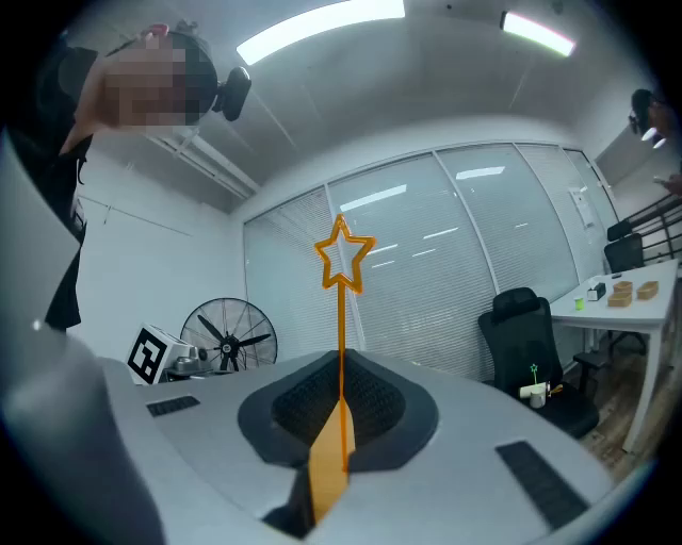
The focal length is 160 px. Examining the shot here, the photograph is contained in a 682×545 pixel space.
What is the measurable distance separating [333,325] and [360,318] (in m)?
0.227

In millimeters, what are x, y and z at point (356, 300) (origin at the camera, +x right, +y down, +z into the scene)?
(111, 234, 1237)

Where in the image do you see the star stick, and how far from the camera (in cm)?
[343,261], 129.1 cm

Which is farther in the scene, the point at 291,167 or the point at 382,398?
the point at 291,167

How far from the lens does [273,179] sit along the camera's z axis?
169.8 cm

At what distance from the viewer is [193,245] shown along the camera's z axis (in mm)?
1239

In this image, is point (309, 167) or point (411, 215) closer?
point (411, 215)

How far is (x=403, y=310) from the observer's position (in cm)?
112.4

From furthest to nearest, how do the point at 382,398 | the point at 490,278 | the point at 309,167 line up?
the point at 309,167 → the point at 490,278 → the point at 382,398

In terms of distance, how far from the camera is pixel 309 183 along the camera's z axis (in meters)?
1.524

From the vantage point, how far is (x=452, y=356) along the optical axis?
3.130ft

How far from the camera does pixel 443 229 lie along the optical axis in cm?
111.2

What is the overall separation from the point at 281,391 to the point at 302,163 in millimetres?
2061

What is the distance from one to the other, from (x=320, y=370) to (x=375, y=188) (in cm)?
150.8

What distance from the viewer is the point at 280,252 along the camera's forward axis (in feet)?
4.913

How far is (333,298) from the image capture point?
50.29 inches

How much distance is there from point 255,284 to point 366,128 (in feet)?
6.956

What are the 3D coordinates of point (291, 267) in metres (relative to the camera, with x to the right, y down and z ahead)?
(-0.463, -0.028, 1.434)
